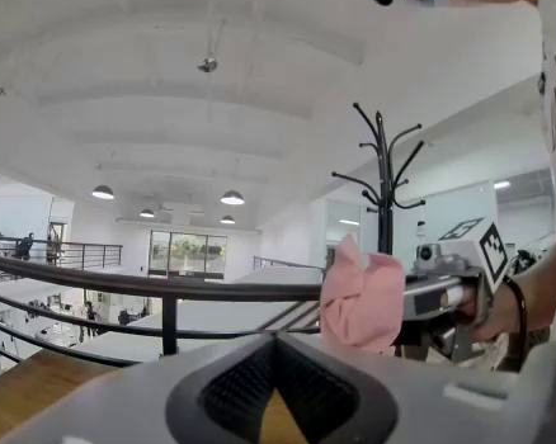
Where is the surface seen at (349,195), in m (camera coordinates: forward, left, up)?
(3.923, -1.505, 0.560)

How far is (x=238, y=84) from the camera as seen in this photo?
2.63m

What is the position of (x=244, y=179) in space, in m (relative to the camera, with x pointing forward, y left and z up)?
(5.298, 0.935, 1.206)

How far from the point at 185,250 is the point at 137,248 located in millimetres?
1802

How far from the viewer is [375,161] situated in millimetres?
1852

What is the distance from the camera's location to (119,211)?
5417 mm

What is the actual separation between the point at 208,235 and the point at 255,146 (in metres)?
3.98

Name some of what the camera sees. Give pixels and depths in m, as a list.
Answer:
- dark metal rail (112, 286): 0.596 m

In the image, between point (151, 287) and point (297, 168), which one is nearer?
point (151, 287)

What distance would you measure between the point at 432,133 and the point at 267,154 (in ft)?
11.89

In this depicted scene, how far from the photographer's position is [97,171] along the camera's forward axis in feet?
12.82

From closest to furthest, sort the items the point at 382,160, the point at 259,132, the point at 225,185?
the point at 382,160 < the point at 259,132 < the point at 225,185

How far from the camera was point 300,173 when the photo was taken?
3.60m

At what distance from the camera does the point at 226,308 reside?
2057 mm

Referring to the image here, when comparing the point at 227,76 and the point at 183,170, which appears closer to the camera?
the point at 227,76

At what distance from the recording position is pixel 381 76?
1.65 metres

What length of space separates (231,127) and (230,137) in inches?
12.91

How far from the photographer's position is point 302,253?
149.89 inches
